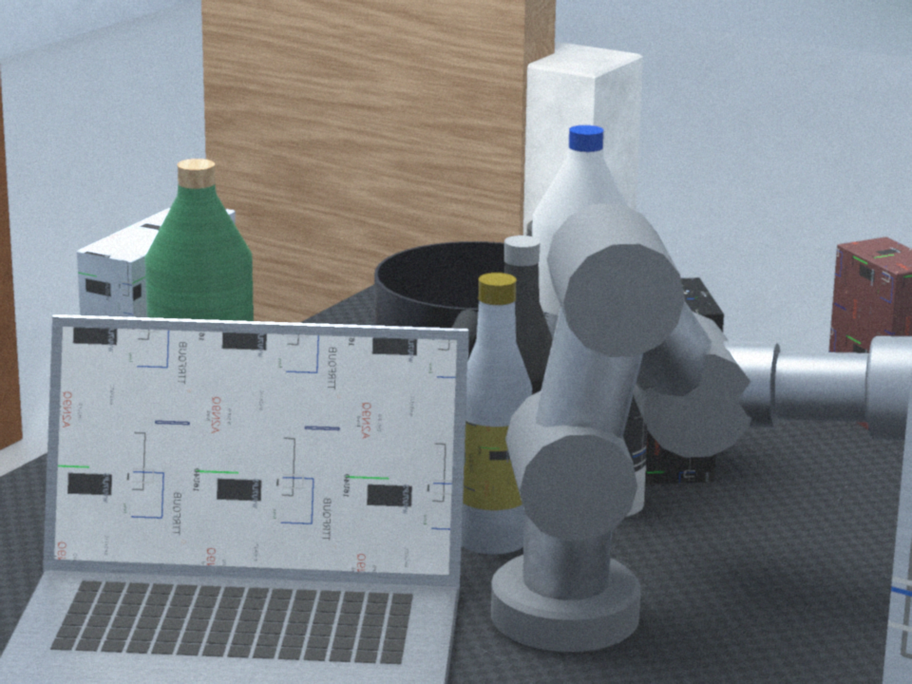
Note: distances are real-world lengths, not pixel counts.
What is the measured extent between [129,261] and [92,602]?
32.2cm

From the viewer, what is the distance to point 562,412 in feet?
5.474

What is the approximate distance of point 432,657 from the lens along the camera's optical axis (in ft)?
5.505

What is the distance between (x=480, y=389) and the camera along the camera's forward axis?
1820 millimetres

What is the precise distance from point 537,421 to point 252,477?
25.0 cm

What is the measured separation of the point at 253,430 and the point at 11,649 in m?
0.258

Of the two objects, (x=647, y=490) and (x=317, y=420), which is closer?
(x=317, y=420)

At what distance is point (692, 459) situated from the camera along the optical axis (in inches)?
78.62

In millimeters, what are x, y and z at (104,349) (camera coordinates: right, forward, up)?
(-281, 1801, -6)

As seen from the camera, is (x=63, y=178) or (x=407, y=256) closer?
(x=407, y=256)

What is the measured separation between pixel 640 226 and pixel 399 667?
0.370m

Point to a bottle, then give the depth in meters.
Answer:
[491,422], 1.825 meters

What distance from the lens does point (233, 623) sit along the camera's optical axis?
1.722 metres

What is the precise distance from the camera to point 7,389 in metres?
3.791

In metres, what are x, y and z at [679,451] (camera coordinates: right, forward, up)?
(0.175, 1.761, -0.086)

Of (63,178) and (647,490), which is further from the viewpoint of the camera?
(63,178)

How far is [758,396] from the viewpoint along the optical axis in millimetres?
1744

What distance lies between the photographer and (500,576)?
175.4 cm
